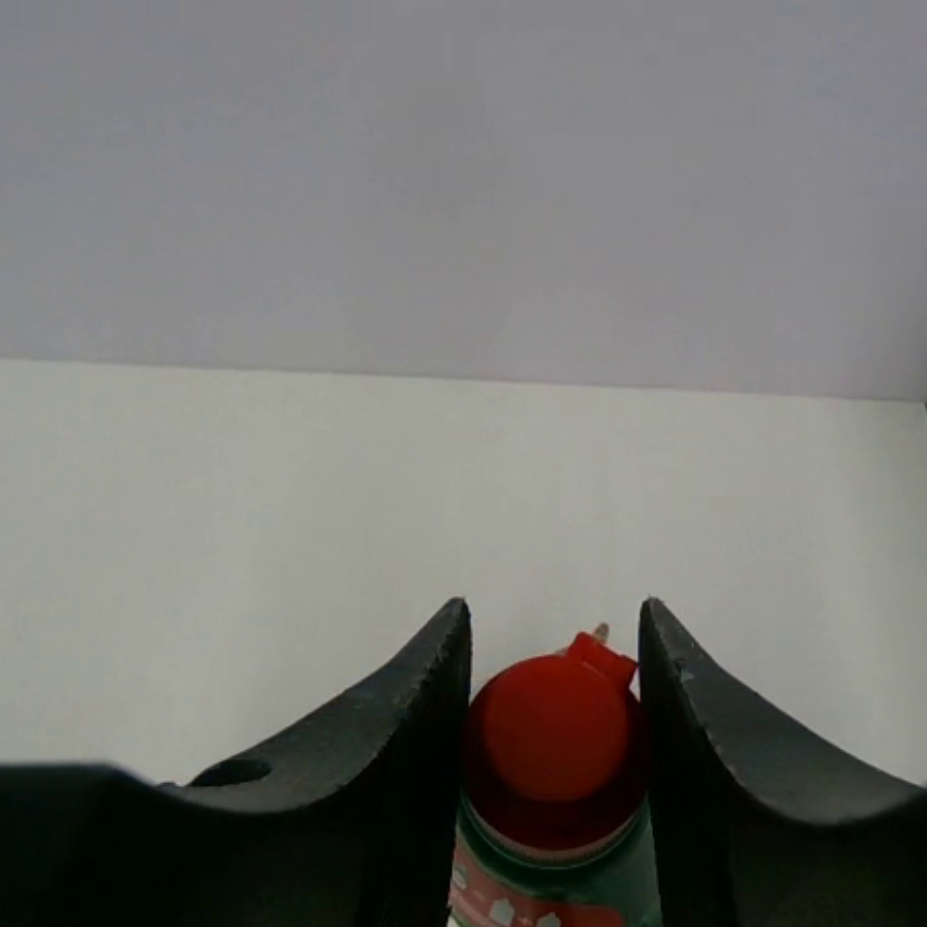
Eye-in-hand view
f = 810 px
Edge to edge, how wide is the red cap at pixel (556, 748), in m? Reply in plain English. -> Side to side, the width of the red cap at pixel (556, 748) is about 0.026m.
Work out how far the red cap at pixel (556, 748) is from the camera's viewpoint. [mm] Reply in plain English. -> Seen from the camera, the red cap at pixel (556, 748) lies at a depth of 115mm.
